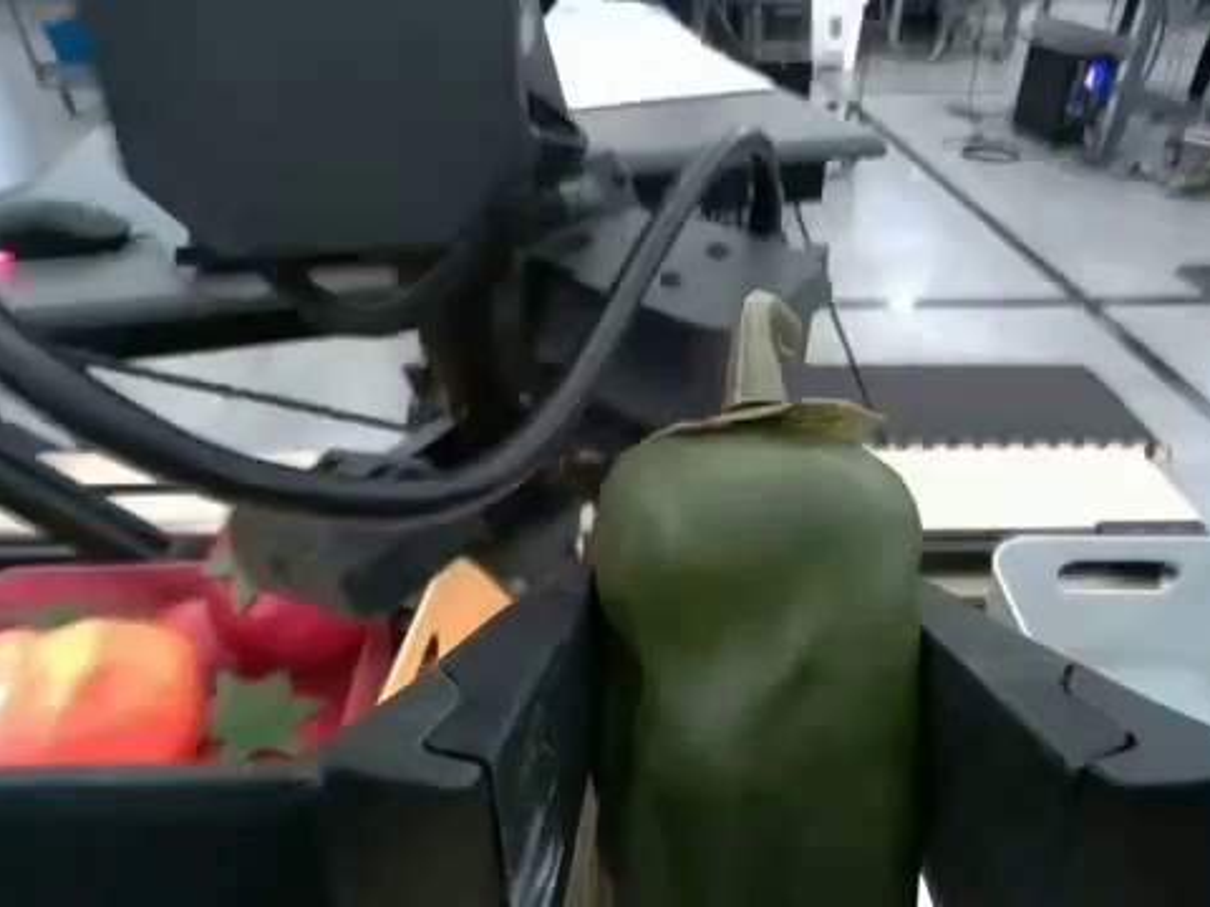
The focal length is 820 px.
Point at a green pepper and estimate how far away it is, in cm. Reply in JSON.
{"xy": [754, 537], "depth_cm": 8.5}
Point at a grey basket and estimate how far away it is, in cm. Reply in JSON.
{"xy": [1203, 641], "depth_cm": 39.9}
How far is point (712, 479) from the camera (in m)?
0.088
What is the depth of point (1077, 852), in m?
0.061
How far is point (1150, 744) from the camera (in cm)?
6.0
